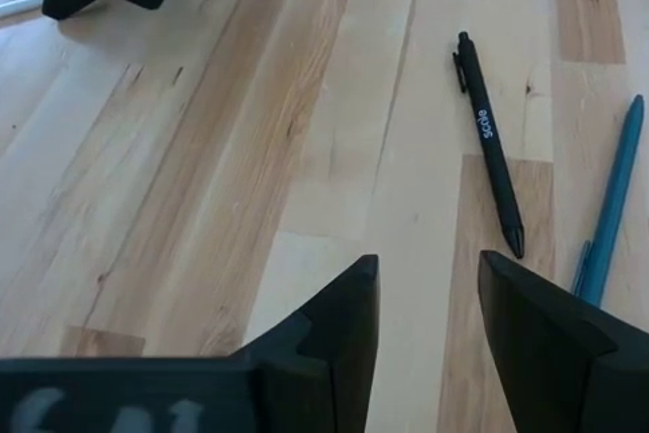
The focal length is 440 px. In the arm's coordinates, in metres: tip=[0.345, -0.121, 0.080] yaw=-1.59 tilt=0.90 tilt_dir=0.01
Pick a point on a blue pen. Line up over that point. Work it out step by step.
Blue pen: pixel (594, 259)
Going straight down, the gripper lands at: (417, 350)
Gap right in the image ~ 0.080 m
Gap up in the image ~ 0.038 m
Image right, in the arm's axes = (cos(yaw), sin(yaw)) = (cos(-1.59), sin(-1.59)) = (-0.019, -1.000)
Image up, in the arm's axes = (-sin(yaw), cos(yaw)) = (1.000, -0.019)
Move = gap right * image right + gap up * image up = 0.080 * (-0.019, -1.000) + 0.038 * (1.000, -0.019) = (0.036, -0.081) m
New position = tip + move = (0.345, -0.121) + (0.036, -0.081) = (0.381, -0.202) m
Length of the move = sqrt(0.036**2 + (-0.081)**2) = 0.089 m
Lined up before the move (within 0.02 m)? 0.089 >= 0.02, so no
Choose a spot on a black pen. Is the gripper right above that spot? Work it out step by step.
Black pen: pixel (469, 77)
Going straight down, the gripper lands at: (417, 350)
Gap right in the image ~ 0.035 m
Gap up in the image ~ 0.150 m
Image right, in the arm's axes = (cos(yaw), sin(yaw)) = (cos(-1.59), sin(-1.59)) = (-0.019, -1.000)
Image up, in the arm's axes = (-sin(yaw), cos(yaw)) = (1.000, -0.019)
Move = gap right * image right + gap up * image up = 0.035 * (-0.019, -1.000) + 0.150 * (1.000, -0.019) = (0.149, -0.038) m
New position = tip + move = (0.345, -0.121) + (0.149, -0.038) = (0.494, -0.159) m
Length of the move = sqrt(0.149**2 + (-0.038)**2) = 0.154 m
Lined up (within 0.02 m)? 0.154 >= 0.02, so no
